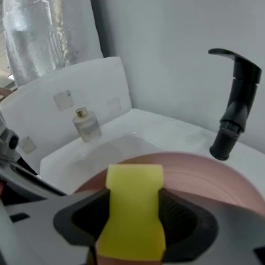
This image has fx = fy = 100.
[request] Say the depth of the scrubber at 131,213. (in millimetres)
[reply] About 79 millimetres.
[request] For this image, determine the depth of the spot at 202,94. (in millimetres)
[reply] I'd estimate 227 millimetres.
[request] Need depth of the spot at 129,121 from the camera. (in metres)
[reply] The camera is 0.354 metres from the spot at 129,121.
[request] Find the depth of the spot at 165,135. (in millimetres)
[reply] I'd say 260 millimetres.
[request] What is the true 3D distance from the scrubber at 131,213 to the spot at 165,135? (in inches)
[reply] Estimated: 8.4 inches.
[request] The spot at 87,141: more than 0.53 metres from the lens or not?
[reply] no
